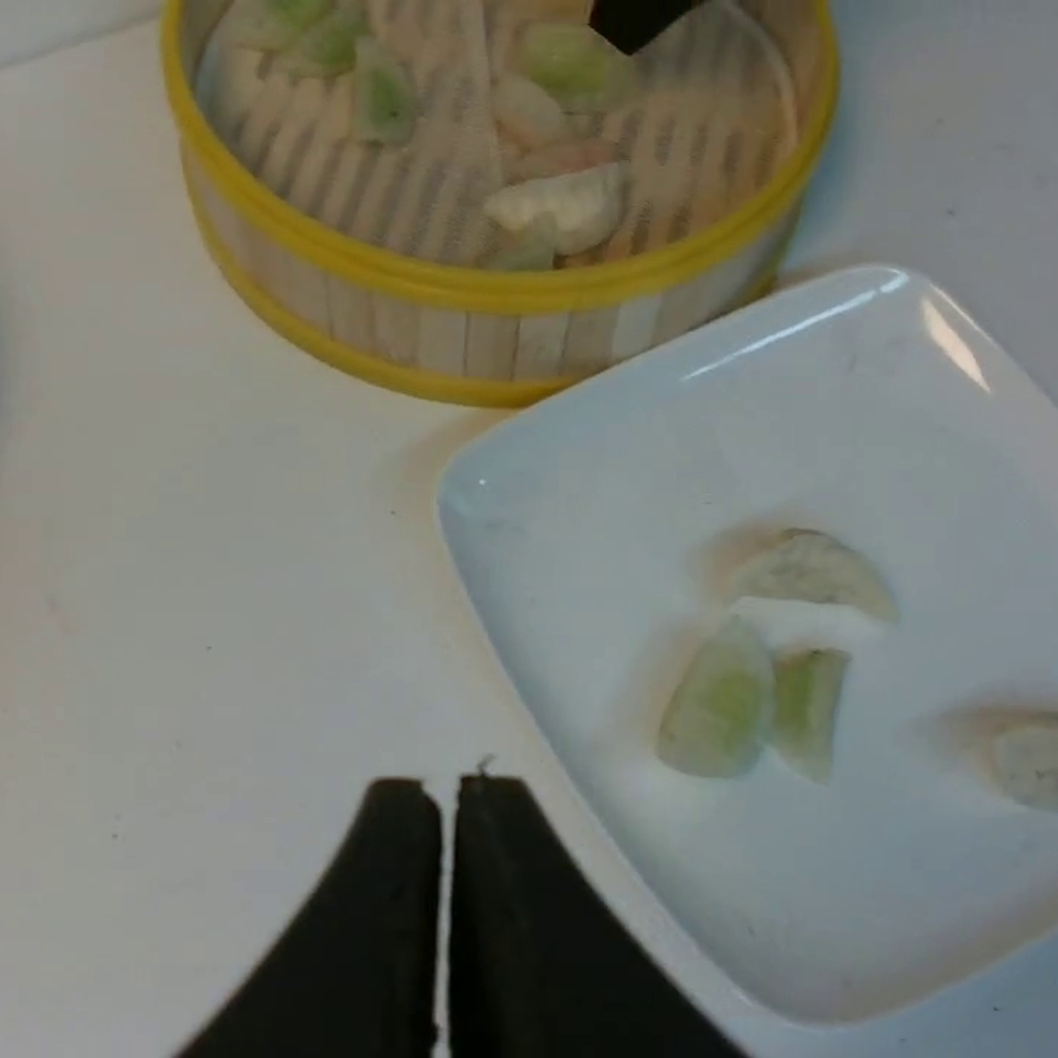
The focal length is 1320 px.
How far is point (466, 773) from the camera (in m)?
0.439
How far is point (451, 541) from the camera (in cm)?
47.0
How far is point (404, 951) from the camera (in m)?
0.085
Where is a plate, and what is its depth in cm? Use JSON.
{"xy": [838, 416], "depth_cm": 51.0}
